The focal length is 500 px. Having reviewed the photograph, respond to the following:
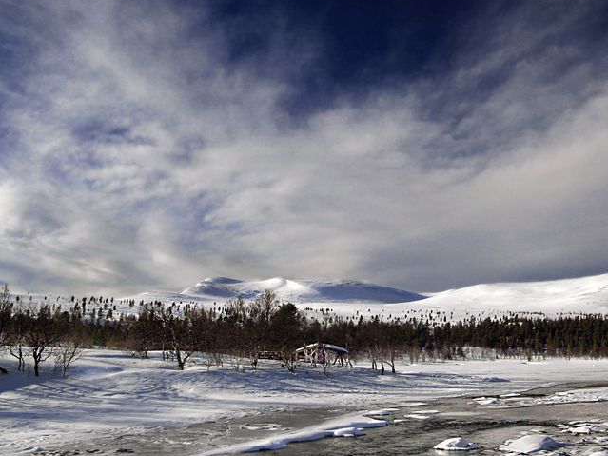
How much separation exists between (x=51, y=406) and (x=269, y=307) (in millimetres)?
32171

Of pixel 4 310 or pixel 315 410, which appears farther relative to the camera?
pixel 4 310

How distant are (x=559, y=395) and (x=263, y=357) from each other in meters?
34.8

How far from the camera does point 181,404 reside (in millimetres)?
35259

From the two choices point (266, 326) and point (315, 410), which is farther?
point (266, 326)

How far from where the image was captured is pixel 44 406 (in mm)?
31642

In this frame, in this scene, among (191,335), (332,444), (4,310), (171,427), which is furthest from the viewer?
(191,335)

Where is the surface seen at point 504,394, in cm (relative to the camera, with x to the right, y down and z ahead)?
(1915, 1597, 4461)

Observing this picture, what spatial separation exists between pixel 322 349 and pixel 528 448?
43.2 metres

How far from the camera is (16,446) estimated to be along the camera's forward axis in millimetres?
21552

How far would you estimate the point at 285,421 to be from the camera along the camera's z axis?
2889cm

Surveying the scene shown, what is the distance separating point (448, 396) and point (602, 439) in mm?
25846

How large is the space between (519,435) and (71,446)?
63.6ft

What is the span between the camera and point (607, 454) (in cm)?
1531

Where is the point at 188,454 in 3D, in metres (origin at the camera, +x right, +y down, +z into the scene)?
(-4.41, 8.90, 19.67)

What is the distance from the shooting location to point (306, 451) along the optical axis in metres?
19.6

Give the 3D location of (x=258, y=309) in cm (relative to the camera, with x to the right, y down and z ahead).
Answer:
(-536, 1027, 6199)

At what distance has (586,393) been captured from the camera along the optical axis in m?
42.0

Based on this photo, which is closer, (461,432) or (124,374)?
(461,432)

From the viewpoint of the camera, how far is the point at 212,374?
1772 inches

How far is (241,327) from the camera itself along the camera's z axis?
209ft

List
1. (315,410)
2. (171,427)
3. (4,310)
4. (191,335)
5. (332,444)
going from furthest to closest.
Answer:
1. (191,335)
2. (4,310)
3. (315,410)
4. (171,427)
5. (332,444)

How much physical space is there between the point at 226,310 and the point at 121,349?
49.3 ft
